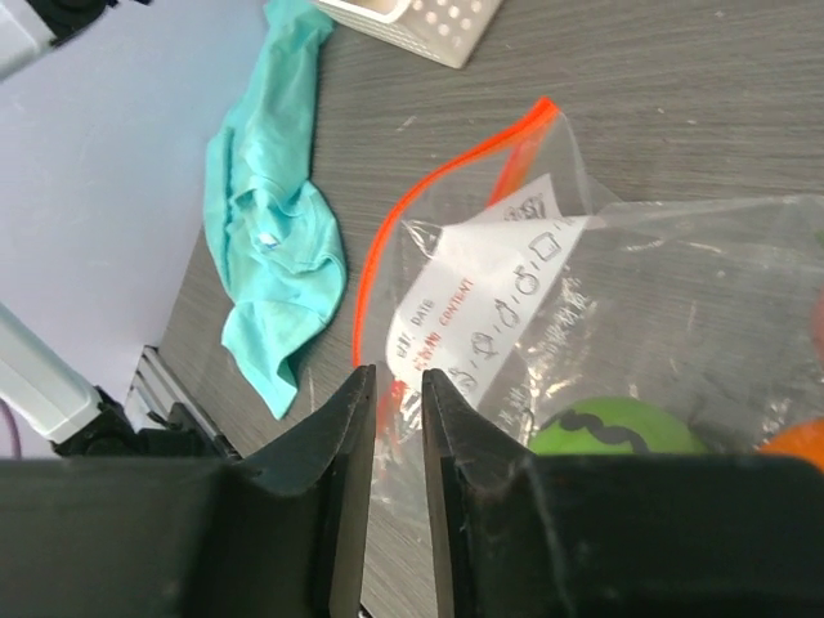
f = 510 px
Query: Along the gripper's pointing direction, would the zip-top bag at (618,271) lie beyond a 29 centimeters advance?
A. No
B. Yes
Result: A.
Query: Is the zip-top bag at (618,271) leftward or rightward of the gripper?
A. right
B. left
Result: A.
